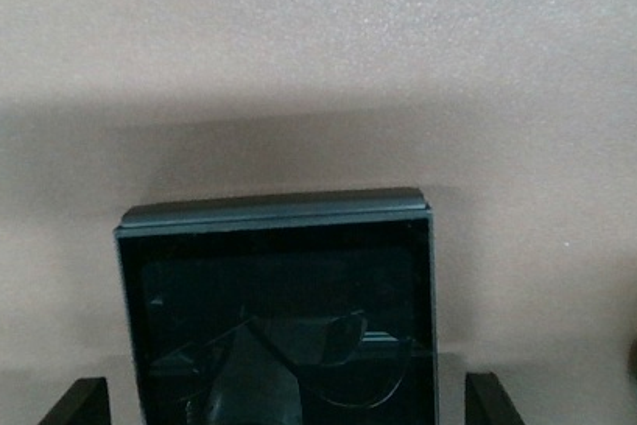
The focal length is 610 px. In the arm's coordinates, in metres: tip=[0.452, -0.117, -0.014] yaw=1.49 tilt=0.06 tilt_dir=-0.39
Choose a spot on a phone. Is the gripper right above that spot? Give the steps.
Phone: at (279, 354)
Going straight down, the gripper lands at: (287, 386)
Error right in the picture ≈ 0.000 m
Error up in the picture ≈ 0.020 m
Picture right, in the arm's axes = (cos(yaw), sin(yaw)) = (cos(1.49), sin(1.49)) = (0.081, 0.997)
Picture up, in the arm's axes = (-sin(yaw), cos(yaw)) = (-0.997, 0.081)
Move = error right × picture right + error up × picture up = 0.000 × (0.081, 0.997) + 0.020 × (-0.997, 0.081) = (-0.020, 0.002) m
Target = tip + move = (0.452, -0.117) + (-0.020, 0.002) = (0.432, -0.115) m
Length of the move = √((-0.020)² + 0.002²) = 0.02010 m
Lined up (within 0.02 m)? 0.02010 ≥ 0.02, so no
